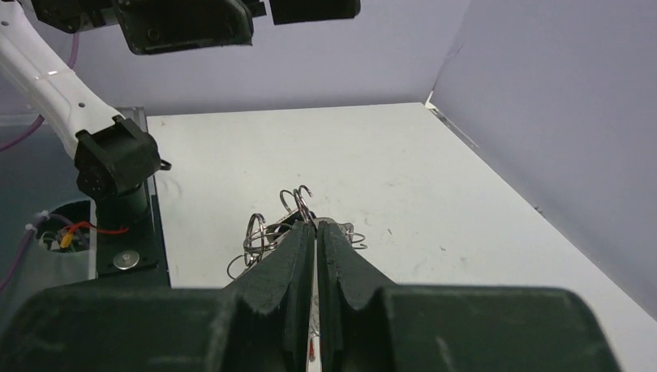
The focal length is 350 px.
Query: I'd like to know which is nearer the camera: pixel (457,237) or pixel (266,76).
Result: Between pixel (266,76) and pixel (457,237), the nearer to the camera turns out to be pixel (457,237).
Query: Give me the range from the camera to pixel (135,256). (Unit: inches)
Result: Measured from the camera, pixel (135,256) is 17.8 inches away.
Query: Depth reading at pixel (568,67)? (Unit: inches)
Result: The camera sees pixel (568,67) at a depth of 26.4 inches.
Query: Which is the closer of the two, pixel (604,125) or pixel (493,112)?
Result: In this photo, of pixel (604,125) and pixel (493,112), the one closer to the camera is pixel (604,125).
Query: Report the depth value at pixel (256,105). (Unit: inches)
Result: The distance between the lens and pixel (256,105) is 31.6 inches.
